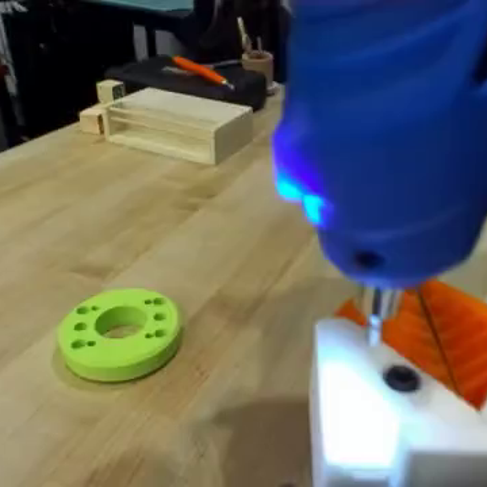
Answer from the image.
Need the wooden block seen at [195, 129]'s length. 21.2 centimetres
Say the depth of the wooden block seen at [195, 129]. 66.4 centimetres
